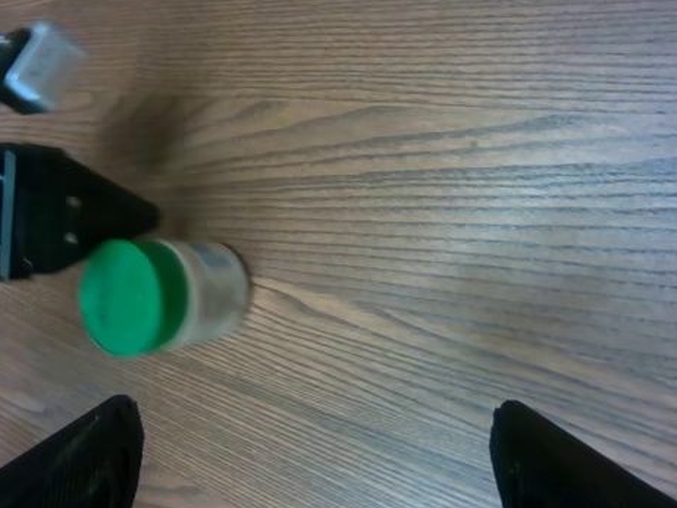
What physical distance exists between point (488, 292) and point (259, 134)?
18.1cm

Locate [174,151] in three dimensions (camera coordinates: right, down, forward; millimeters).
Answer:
(-125, -78, 356)

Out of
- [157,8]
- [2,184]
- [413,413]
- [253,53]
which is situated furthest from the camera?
[157,8]

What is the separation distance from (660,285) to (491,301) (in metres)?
0.077

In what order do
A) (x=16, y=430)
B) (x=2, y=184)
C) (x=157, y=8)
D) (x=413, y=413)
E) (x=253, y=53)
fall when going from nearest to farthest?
(x=2, y=184)
(x=413, y=413)
(x=253, y=53)
(x=157, y=8)
(x=16, y=430)

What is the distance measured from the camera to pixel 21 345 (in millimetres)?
437

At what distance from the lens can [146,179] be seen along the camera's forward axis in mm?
369

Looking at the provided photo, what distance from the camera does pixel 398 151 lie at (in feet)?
0.929

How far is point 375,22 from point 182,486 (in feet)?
1.153

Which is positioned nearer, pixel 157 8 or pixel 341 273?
pixel 341 273

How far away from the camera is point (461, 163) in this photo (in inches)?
10.53

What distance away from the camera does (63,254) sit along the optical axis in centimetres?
24.7

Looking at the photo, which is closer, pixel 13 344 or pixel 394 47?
pixel 394 47

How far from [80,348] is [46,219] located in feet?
0.686

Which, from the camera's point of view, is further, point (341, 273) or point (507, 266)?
point (341, 273)

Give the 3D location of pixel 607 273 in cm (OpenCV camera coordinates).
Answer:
(13.2, 1.0, 23.8)

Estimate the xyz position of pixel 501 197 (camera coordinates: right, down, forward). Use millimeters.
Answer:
(87, -30, 259)

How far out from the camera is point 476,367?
0.265 m

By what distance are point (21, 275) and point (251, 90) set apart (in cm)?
18.6

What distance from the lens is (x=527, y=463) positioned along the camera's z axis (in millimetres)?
81

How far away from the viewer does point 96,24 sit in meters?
0.394

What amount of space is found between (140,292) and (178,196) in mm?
116

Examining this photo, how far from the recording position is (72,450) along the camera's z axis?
69 millimetres
